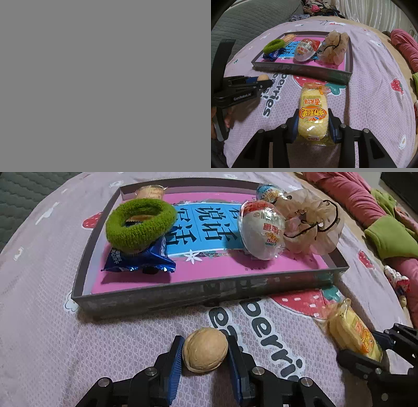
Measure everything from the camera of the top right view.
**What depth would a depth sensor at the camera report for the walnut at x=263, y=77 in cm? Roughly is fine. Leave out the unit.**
16

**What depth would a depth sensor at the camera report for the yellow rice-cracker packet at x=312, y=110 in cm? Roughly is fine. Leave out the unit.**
9

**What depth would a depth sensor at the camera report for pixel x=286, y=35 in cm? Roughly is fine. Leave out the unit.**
27

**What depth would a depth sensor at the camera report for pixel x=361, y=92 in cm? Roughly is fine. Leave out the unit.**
14

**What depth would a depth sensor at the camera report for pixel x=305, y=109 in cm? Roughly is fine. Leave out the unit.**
9

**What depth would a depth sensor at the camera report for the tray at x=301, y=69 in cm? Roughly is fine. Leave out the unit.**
16

